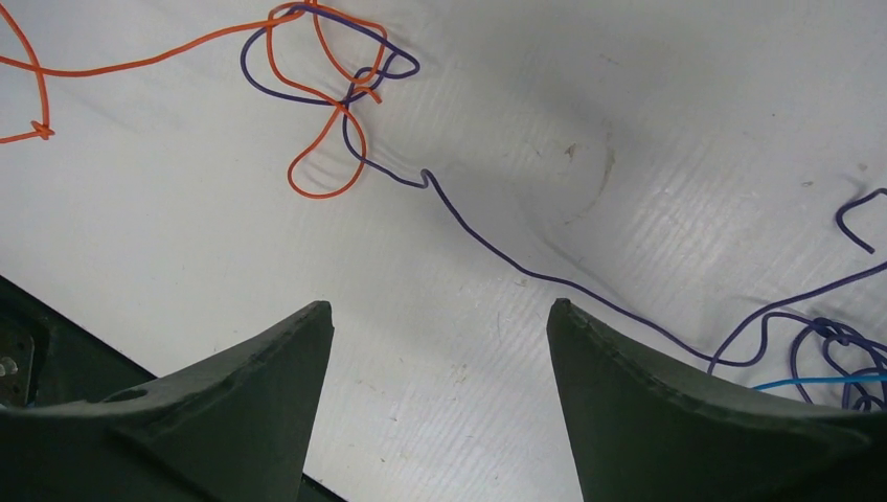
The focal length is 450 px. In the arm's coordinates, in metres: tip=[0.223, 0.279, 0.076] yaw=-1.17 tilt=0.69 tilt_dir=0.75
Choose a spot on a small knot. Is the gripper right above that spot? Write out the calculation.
Small knot: pixel (44, 131)
Spot straight below the gripper: (472, 258)
Error right in the picture: about -0.250 m
Error up in the picture: about 0.059 m
Picture right, in the arm's axes = (cos(yaw), sin(yaw)) = (cos(-1.17), sin(-1.17)) = (0.390, -0.921)
Picture up, in the arm's axes = (-sin(yaw), cos(yaw)) = (0.921, 0.390)
Move = error right * picture right + error up * picture up = -0.250 * (0.390, -0.921) + 0.059 * (0.921, 0.390) = (-0.043, 0.253) m
New position = tip + move = (0.223, 0.279) + (-0.043, 0.253) = (0.180, 0.532) m
Distance to move = sqrt((-0.043)^2 + 0.253^2) = 0.257 m
Lined up (within 0.02 m)? 0.257 >= 0.02, so no
